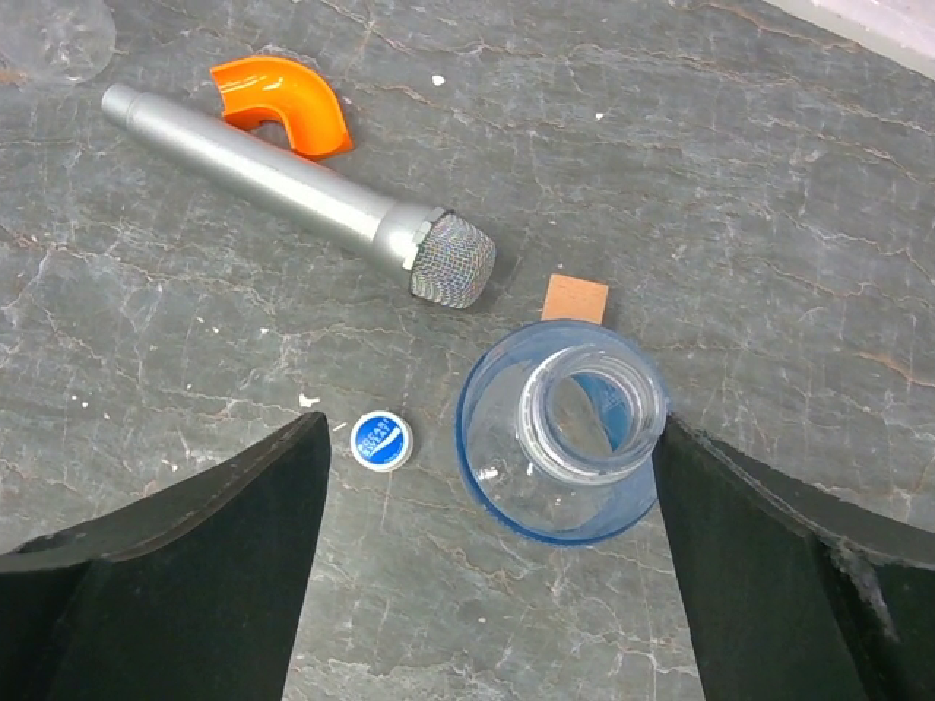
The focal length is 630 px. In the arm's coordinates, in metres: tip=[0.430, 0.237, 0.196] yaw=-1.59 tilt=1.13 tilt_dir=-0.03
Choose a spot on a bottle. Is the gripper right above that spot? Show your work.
Bottle: pixel (598, 386)
Spot straight below the gripper: (490, 425)
Gap right in the picture ≈ 0.024 m
Gap up in the picture ≈ 0.006 m
Picture right, in the arm's axes = (cos(yaw), sin(yaw)) = (cos(-1.59), sin(-1.59)) = (-0.019, -1.000)
Picture up, in the arm's axes = (-sin(yaw), cos(yaw)) = (1.000, -0.019)
Move = gap right · picture right + gap up · picture up = 0.024 · (-0.019, -1.000) + 0.006 · (1.000, -0.019) = (0.006, -0.024) m
Target = tip + move = (0.430, 0.237) + (0.006, -0.024) = (0.436, 0.213) m
Distance to move = √(0.006² + (-0.024)²) = 0.025 m
Lined up (within 0.02 m)? 0.025 ≥ 0.02, so no
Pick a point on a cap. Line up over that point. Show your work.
Cap: pixel (383, 444)
Spot straight below the gripper: (490, 425)
Gap right in the picture ≈ -0.050 m
Gap up in the picture ≈ 0.011 m (measured parallel to the ground, though from here the point appears below the landing spot)
Picture right, in the arm's axes = (cos(yaw), sin(yaw)) = (cos(-1.59), sin(-1.59)) = (-0.019, -1.000)
Picture up, in the arm's axes = (-sin(yaw), cos(yaw)) = (1.000, -0.019)
Move = gap right · picture right + gap up · picture up = -0.050 · (-0.019, -1.000) + 0.011 · (1.000, -0.019) = (0.012, 0.050) m
Target = tip + move = (0.430, 0.237) + (0.012, 0.050) = (0.442, 0.287) m
Distance to move = √(0.012² + 0.050²) = 0.051 m
Lined up already (within 0.02 m)? 0.051 ≥ 0.02, so no
